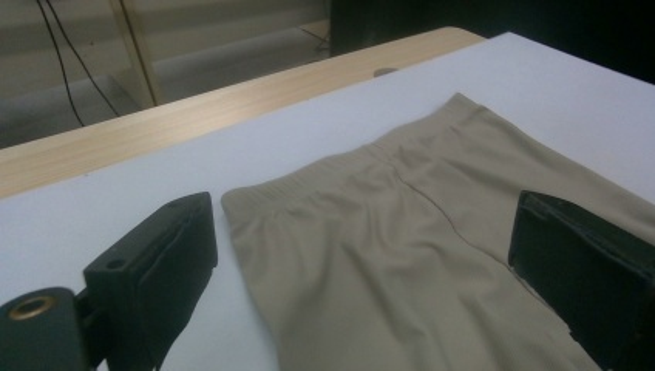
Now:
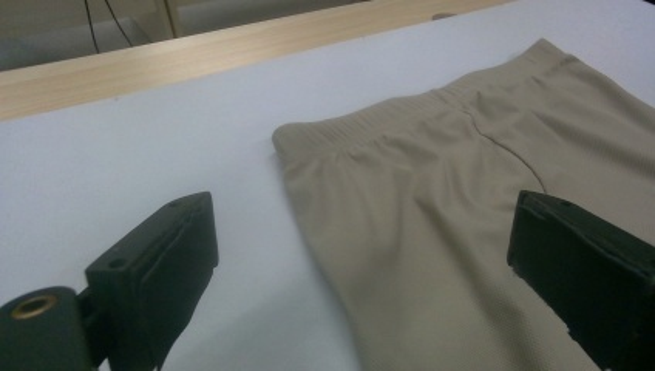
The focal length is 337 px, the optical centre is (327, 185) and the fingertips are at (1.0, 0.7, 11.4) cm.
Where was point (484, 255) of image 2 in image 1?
[392, 289]
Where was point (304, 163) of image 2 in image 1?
[247, 222]
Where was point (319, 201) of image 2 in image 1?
[259, 254]
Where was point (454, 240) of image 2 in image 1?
[371, 277]
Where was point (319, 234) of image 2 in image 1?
[258, 282]
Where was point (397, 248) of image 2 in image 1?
[323, 288]
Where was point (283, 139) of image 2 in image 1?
[229, 203]
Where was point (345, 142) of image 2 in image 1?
[283, 200]
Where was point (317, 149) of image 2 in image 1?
[258, 208]
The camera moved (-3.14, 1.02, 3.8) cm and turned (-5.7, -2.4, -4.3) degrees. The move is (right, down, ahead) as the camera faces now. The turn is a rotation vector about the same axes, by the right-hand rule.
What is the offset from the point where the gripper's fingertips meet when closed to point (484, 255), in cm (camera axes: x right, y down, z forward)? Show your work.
Same point in image 1: (392, 289)
Lens distortion: small
With the camera's turn undone = (392, 289) rotated by (5.7, 2.4, 4.3) degrees = (398, 259)
Shift in x = 398 - 484 = -86 px
Pixels from centre = 398 - 327 = 71 px
Depth = (focal length * move right - pixels from centre * move ahead) / shift = (337 * (-3.14) - 71 * 3.8) / (-86) = (-1058.18 - 269.8) / (-86) = -1327.98 / (-86) = 15.4 cm
Right of the camera = (x - centre x) * depth / focal length = (484 - 327) * 15.4 / 337 = 7.2 cm
Down from the camera = (y - centre y) * depth / focal length = (255 - 185) * 15.4 / 337 = 3.2 cm
Offset = (right, down, depth) - fingertips = (7.2, 3.2, 15.4) - (1.0, 0.7, 11.4) = (6.2, 2.5, 4.0) cm
Is that point where the fingertips would close? no
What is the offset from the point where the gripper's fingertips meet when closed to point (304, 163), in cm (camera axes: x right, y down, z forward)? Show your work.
Same point in image 1: (247, 222)
Lens distortion: small
With the camera's turn undone = (247, 222) rotated by (5.7, 2.4, 4.3) degrees = (261, 183)
Shift in x = 261 - 304 = -43 px
Pixels from centre = 261 - 327 = -66 px
Depth = (focal length * move right - pixels from centre * move ahead) / shift = (337 * (-3.14) - (-66) * 3.8) / (-43) = (-1058.18 - (-250.8)) / (-43) = -807.38 / (-43) = 18.8 cm
Right of the camera = (x - centre x) * depth / focal length = (304 - 327) * 18.8 / 337 = -1.3 cm
Down from the camera = (y - centre y) * depth / focal length = (163 - 185) * 18.8 / 337 = -1.2 cm
Offset = (right, down, depth) - fingertips = (-1.3, -1.2, 18.8) - (1.0, 0.7, 11.4) = (-2.3, -1.9, 7.4) cm
Is that point where the fingertips would close? no
